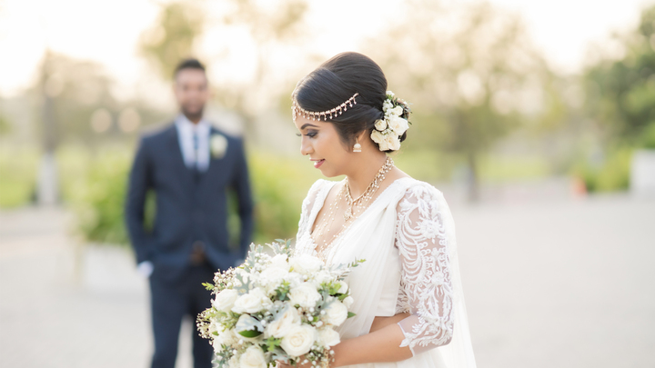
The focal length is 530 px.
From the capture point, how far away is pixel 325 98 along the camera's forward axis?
7.59 feet

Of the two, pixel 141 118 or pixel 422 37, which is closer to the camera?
pixel 422 37

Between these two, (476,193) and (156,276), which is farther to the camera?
(476,193)

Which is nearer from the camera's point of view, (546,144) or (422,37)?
(422,37)

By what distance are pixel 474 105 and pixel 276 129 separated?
24805 mm

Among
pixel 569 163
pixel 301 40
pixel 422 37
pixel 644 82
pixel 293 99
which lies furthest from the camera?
pixel 569 163

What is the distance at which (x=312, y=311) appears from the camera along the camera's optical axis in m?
1.97

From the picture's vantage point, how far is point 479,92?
27.3 metres

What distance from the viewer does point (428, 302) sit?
2133 mm

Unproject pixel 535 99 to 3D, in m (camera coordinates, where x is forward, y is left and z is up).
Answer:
(27.39, -10.66, 4.34)

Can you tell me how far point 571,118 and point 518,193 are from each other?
80.8 ft

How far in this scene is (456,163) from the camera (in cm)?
3597

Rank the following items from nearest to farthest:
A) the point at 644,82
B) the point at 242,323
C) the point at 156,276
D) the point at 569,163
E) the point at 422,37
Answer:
the point at 242,323, the point at 156,276, the point at 422,37, the point at 644,82, the point at 569,163

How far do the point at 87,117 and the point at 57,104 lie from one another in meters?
2.12

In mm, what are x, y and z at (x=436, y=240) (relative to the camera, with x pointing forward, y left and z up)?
(2164, -440, -228)

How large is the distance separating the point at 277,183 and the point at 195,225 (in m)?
6.32

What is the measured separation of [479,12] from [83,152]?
28.6 metres

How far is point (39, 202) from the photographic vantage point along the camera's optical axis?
966 inches

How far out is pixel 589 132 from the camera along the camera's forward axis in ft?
168

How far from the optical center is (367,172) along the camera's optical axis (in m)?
2.56

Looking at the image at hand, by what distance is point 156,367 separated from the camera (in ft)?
12.2

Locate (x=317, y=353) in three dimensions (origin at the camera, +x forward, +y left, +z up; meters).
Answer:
(2.01, 0.04, -0.64)

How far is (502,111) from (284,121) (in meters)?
13.9
